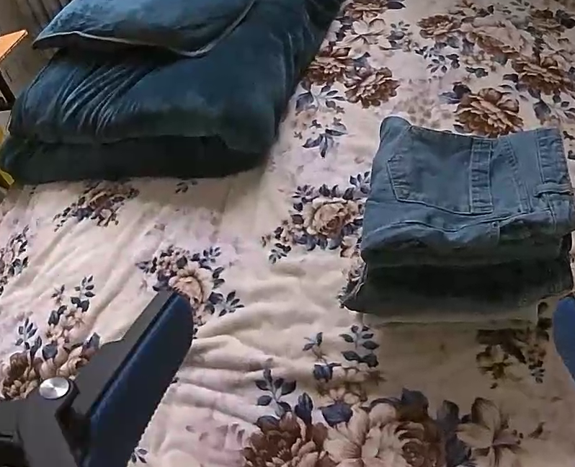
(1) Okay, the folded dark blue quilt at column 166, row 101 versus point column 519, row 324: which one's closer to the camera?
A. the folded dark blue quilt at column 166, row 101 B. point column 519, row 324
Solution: B. point column 519, row 324
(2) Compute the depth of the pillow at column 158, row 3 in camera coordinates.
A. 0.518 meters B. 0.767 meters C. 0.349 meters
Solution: B. 0.767 meters
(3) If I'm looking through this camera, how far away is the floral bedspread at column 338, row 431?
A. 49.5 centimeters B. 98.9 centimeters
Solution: A. 49.5 centimeters
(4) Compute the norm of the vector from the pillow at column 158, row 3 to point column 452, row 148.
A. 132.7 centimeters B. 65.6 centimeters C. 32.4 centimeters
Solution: B. 65.6 centimeters
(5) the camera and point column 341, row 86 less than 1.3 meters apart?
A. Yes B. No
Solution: A. Yes
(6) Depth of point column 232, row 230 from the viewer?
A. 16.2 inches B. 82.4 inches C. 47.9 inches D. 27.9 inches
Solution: D. 27.9 inches
